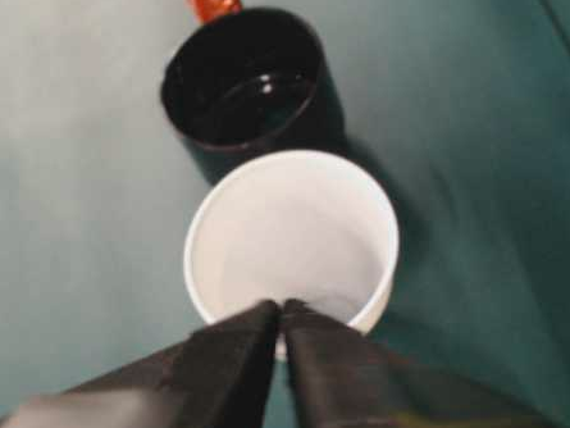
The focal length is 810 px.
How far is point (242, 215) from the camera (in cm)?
30.6
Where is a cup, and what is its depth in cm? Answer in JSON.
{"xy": [247, 90], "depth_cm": 38.0}
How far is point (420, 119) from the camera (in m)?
0.372
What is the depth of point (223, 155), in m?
0.326
